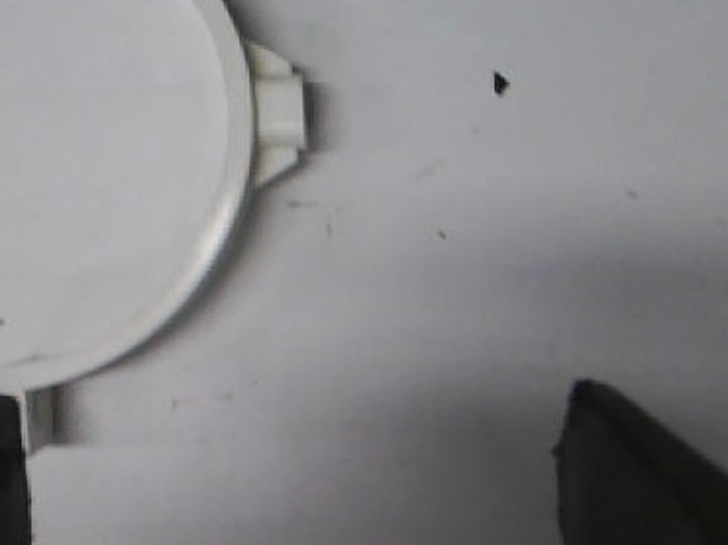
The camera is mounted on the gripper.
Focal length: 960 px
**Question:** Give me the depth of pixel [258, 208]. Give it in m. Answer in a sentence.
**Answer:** The camera is separated from pixel [258, 208] by 0.242 m.

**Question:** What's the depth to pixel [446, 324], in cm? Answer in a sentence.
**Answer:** Pixel [446, 324] is at a depth of 24.2 cm.

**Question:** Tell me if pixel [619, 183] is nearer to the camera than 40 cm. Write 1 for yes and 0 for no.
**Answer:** 1

